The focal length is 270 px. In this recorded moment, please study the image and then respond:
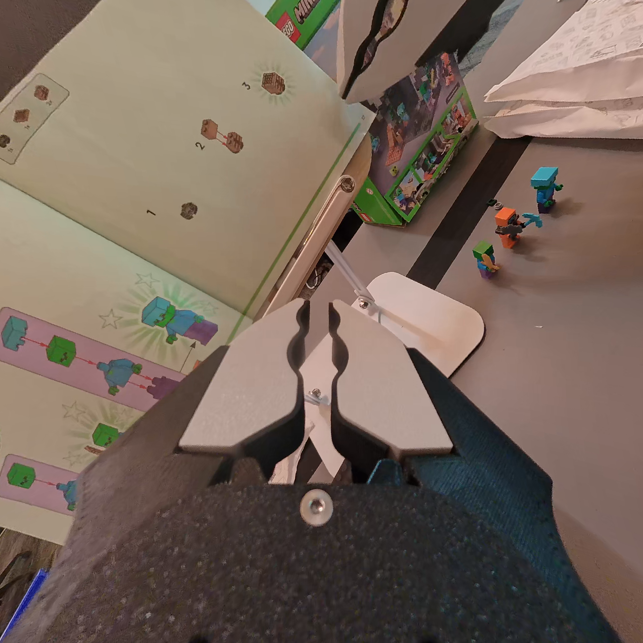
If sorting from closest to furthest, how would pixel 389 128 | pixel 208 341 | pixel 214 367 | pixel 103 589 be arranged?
1. pixel 103 589
2. pixel 214 367
3. pixel 208 341
4. pixel 389 128

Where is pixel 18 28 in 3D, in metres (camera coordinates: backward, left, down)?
(-0.153, 0.171, -0.165)

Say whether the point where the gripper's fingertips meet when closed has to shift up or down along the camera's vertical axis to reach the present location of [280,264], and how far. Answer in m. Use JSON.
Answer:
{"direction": "up", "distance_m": 0.032}

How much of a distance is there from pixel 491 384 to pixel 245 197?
25.1cm

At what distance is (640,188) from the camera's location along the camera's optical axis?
0.233 metres

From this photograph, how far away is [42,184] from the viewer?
0.154 meters

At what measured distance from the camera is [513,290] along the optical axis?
26.0cm

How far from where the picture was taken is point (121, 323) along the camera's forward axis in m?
0.160

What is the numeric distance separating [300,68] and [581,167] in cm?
29.1

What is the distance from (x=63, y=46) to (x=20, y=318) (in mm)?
160

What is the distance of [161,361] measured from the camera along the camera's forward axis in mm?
166

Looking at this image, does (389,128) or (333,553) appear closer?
(333,553)

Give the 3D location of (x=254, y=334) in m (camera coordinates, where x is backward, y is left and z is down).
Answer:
(-0.100, 0.025, 0.005)

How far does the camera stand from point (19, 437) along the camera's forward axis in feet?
0.505

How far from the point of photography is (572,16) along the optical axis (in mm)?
361

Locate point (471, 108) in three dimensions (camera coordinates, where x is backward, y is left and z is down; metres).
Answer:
(-0.381, -0.211, -0.301)

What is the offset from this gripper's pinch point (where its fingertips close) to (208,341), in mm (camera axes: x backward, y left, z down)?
(-31, 72, 22)

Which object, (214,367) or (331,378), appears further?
(331,378)

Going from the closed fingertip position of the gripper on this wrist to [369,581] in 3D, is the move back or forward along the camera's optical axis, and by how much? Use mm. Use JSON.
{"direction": "back", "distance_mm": 103}

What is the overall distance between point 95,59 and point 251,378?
224mm

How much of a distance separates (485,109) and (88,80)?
0.487 meters

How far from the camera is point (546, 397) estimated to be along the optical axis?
209mm

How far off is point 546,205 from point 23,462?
448mm

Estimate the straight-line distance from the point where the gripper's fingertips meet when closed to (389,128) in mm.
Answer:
307

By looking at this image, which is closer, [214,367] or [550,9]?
[214,367]

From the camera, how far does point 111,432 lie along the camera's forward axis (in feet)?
0.538

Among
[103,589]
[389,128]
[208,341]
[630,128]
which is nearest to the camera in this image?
[103,589]
